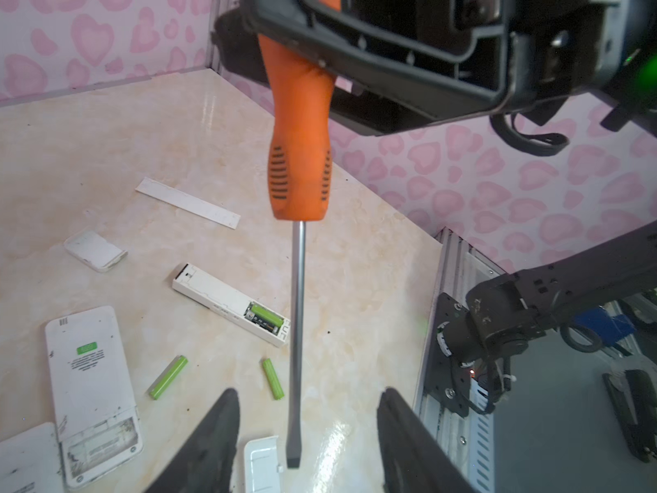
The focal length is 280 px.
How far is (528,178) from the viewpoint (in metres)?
0.609

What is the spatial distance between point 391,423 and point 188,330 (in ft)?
0.971

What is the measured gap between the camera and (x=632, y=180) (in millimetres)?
547

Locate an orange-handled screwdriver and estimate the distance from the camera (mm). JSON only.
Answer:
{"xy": [299, 127], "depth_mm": 88}

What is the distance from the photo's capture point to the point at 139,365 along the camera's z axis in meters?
0.271

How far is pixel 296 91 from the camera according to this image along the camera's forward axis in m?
0.084

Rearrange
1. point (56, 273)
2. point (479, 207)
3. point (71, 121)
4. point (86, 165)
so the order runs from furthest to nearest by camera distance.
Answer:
point (479, 207) → point (71, 121) → point (86, 165) → point (56, 273)

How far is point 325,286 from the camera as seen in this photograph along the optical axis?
440 mm

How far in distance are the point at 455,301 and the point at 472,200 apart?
0.254 metres

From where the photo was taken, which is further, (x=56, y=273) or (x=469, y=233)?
(x=469, y=233)

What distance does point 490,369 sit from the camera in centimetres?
48.7

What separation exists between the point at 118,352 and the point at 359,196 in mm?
509

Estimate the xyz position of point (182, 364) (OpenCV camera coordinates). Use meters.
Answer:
(-0.156, 0.117, 0.283)

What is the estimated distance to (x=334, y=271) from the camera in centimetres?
46.9

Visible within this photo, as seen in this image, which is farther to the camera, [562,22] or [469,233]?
[469,233]

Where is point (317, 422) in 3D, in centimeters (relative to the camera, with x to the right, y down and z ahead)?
(-1.5, 19.1, 32.0)

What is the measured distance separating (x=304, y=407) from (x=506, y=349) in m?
0.280

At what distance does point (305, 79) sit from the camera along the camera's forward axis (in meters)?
0.083
